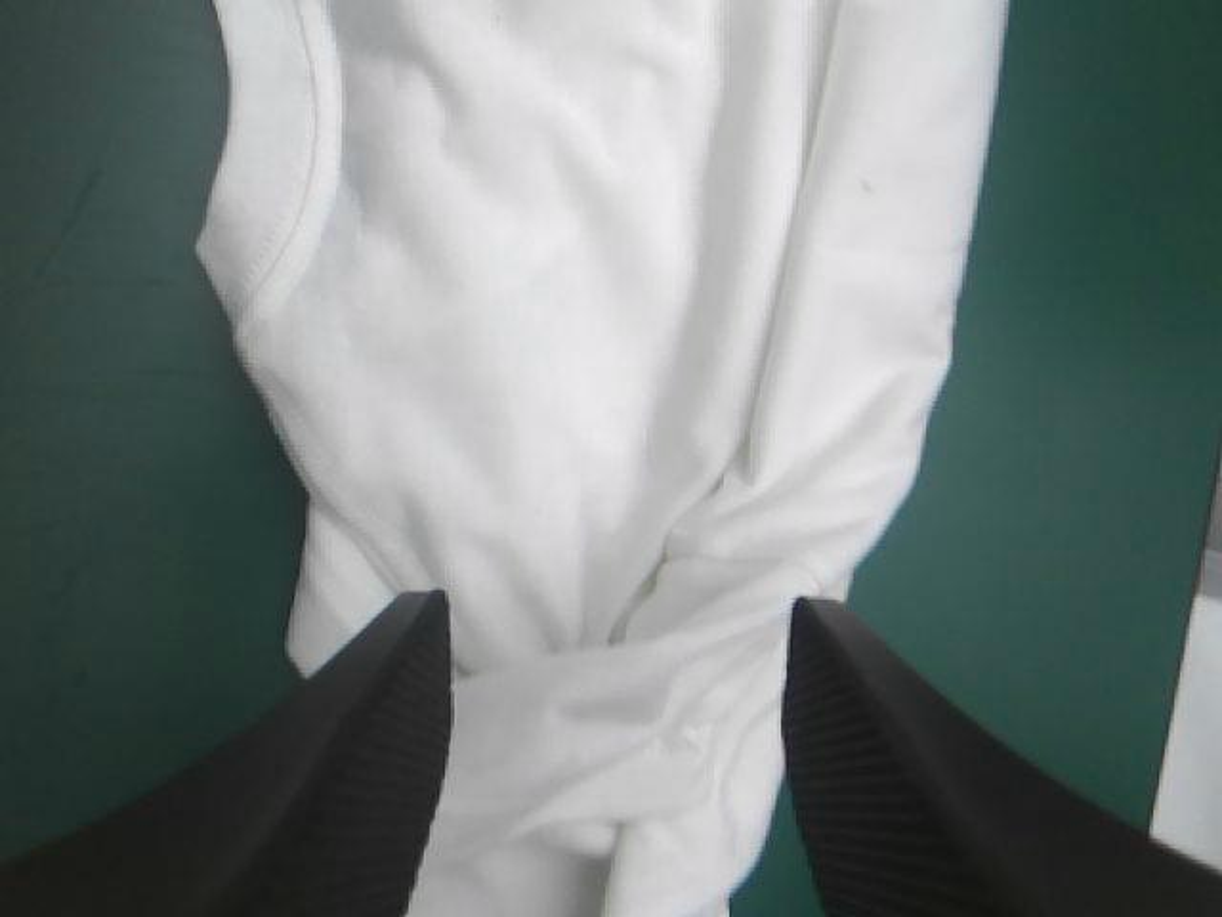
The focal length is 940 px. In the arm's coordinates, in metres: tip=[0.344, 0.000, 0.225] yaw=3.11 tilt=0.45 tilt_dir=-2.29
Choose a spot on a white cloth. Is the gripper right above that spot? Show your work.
White cloth: at (587, 277)
Where the gripper would land: (460, 521)
Error right in the image ≈ 0.037 m
Error up in the image ≈ 0.068 m
Image right, in the arm's axes = (cos(yaw), sin(yaw)) = (cos(3.11), sin(3.11)) = (-1.000, 0.032)
Image up, in the arm's axes = (-sin(yaw), cos(yaw)) = (-0.032, -1.000)
Move = error right · image right + error up · image up = 0.037 · (-1.000, 0.032) + 0.068 · (-0.032, -1.000) = (-0.039, -0.067) m
Target = tip + move = (0.344, 0.000) + (-0.039, -0.067) = (0.305, -0.067) m
Distance to move = √((-0.039)² + (-0.067)²) = 0.078 m
Lined up (within 0.02 m)? 0.078 ≥ 0.02, so no
